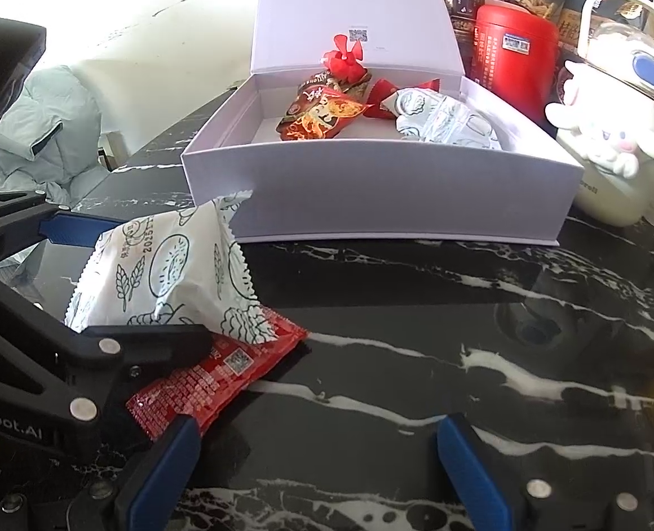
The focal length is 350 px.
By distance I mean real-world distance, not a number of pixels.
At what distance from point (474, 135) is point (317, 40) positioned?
0.203 m

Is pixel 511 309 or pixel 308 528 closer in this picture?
pixel 308 528

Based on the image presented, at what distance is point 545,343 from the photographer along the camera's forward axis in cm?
14.0

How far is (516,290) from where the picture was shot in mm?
165

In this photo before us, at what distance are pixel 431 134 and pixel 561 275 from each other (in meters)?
0.136

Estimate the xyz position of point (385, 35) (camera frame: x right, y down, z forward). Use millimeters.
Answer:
(65, -258, 318)

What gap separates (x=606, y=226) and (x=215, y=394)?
30.2 cm

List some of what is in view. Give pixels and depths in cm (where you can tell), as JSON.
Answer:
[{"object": "red tin", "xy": [513, 57], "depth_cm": 29.2}, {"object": "packet", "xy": [169, 271], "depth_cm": 12.5}, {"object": "red sachet", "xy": [215, 378], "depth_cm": 12.5}, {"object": "box", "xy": [378, 187], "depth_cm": 17.3}, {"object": "white Cinnamoroll bottle", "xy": [626, 119]}]

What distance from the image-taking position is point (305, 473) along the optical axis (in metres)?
0.104

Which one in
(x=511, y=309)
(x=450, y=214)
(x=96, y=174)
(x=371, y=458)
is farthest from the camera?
(x=96, y=174)

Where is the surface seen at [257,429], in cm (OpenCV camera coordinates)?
(-2.6, 6.0, 11.7)

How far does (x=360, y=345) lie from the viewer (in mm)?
144

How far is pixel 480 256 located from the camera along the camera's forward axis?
0.185 m

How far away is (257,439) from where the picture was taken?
0.113 meters

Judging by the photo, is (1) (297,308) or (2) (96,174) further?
(2) (96,174)

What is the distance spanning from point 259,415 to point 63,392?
0.076m

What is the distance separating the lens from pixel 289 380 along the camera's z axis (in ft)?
0.433

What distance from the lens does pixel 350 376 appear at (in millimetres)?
132
